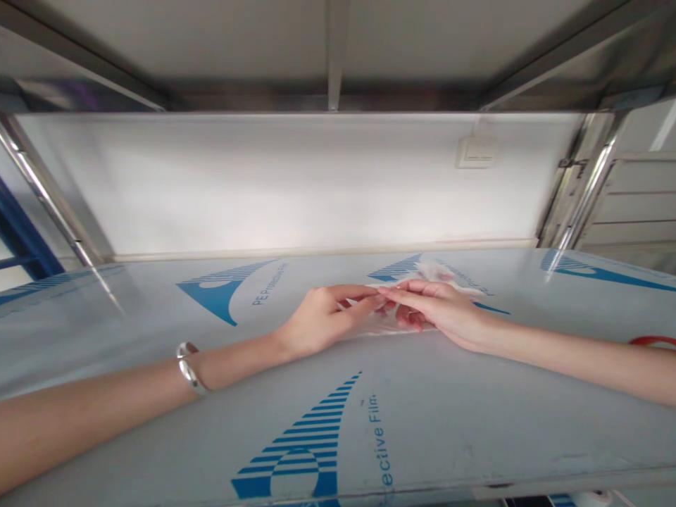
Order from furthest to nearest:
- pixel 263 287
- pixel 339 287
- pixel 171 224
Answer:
pixel 171 224, pixel 263 287, pixel 339 287

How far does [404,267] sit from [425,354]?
275 millimetres

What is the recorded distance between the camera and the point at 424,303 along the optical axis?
0.218 m

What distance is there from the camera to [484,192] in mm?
589

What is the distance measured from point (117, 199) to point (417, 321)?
74.7cm

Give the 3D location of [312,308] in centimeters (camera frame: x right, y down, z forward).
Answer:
(-2.3, 6.9, 21.2)

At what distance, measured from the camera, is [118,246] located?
23.44 inches

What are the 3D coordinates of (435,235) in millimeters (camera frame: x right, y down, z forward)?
(279, -67, 626)

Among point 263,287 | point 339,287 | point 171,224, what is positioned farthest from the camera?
point 171,224

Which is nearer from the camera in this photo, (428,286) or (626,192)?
(428,286)

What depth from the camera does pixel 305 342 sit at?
0.197 m

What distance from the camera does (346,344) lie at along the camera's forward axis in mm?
227

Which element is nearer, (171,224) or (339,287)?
(339,287)

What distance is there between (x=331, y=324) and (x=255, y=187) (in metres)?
0.522

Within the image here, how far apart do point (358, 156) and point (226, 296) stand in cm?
50.8

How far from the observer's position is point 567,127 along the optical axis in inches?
21.06

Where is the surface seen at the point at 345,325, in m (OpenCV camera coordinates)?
(0.008, 0.088, 0.205)

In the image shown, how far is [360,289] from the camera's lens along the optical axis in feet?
0.799

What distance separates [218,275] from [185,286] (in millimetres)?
63

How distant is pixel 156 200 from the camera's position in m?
0.575

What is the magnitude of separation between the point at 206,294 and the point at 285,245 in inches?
11.12

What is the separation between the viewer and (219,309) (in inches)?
12.69
